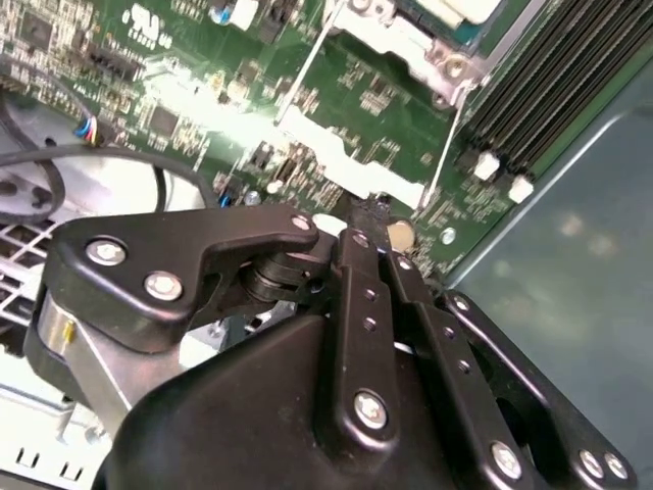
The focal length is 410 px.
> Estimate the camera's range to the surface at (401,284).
The surface at (401,284) sits about 11.4 cm away.
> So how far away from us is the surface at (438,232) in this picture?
Roughly 20.8 cm from the viewpoint.
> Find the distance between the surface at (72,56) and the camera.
That's 16.9 cm.
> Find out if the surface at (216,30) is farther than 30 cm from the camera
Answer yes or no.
no
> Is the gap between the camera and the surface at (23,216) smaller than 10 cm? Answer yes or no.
no
